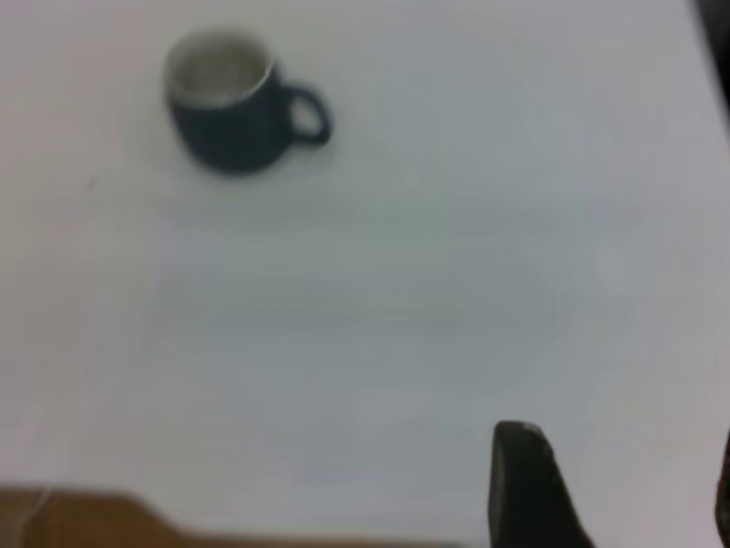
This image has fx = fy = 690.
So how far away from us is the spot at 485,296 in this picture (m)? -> Around 0.498 metres.
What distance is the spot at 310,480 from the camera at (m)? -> Around 0.445 metres.
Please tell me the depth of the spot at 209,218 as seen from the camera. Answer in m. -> Around 0.534 metres.
